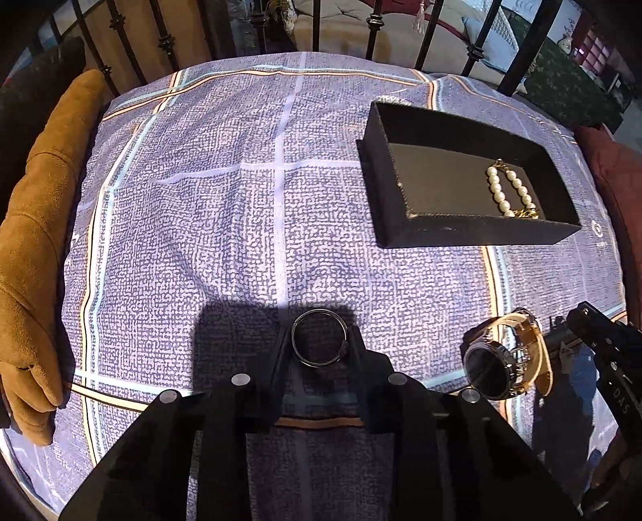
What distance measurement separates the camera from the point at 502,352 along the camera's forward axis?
10.2 cm

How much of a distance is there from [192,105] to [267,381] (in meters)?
0.257

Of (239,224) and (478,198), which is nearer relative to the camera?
(239,224)

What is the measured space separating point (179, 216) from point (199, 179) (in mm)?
32

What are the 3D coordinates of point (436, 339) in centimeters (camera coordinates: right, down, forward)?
(7.1, 4.3, 13.4)

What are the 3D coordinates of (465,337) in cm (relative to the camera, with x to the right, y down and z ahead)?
(9.4, 4.4, 13.6)

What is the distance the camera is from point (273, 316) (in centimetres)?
13.1

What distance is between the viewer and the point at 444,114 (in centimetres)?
14.1

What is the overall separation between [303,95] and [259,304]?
19.1 centimetres

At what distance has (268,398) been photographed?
7.3 cm

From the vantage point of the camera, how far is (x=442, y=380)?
0.414 ft

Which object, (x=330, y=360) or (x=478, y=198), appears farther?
(x=478, y=198)

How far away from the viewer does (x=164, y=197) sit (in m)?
0.146

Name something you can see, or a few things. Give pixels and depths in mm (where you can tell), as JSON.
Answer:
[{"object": "cream strap", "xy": [501, 368], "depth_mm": 101}, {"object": "black box", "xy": [461, 232], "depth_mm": 132}, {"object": "thin silver ring", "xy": [318, 311]}, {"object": "tan cushion", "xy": [36, 240]}, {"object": "pearl bracelet", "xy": [507, 192]}]

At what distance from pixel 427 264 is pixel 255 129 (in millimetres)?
167

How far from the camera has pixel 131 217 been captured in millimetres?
145

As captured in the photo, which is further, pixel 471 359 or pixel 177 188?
pixel 177 188

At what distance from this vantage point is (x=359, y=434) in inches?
4.36
